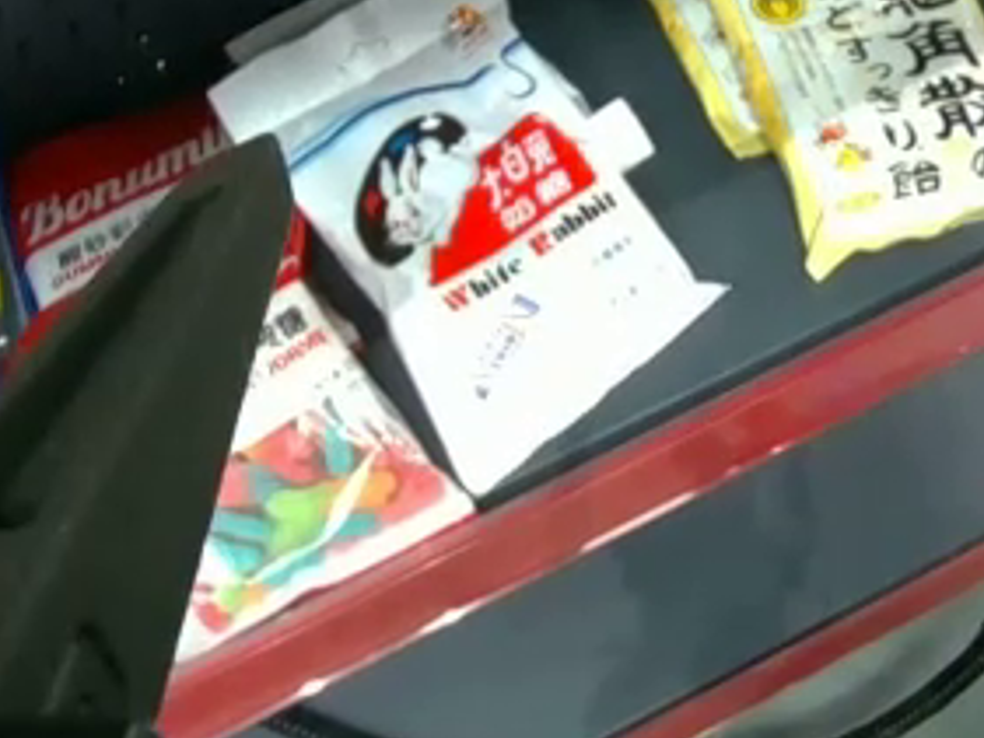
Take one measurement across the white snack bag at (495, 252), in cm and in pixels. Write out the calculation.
True size ≈ 20.8 cm
Edge pixels: (330, 18), (599, 398)
Size in pixels = √((599 − 330)² + (398 − 18)²) = 466 px
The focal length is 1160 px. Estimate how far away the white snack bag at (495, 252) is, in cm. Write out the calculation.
Depth = focal length × true size / size in pixels = 1160 × 20.8 / 466 = 51.8 cm
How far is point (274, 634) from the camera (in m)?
0.459
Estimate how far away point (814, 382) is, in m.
0.519
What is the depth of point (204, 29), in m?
0.577
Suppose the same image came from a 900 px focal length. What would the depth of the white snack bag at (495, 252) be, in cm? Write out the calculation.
Depth = focal length × true size / size in pixels = 900 × 20.8 / 466 = 40.2 cm
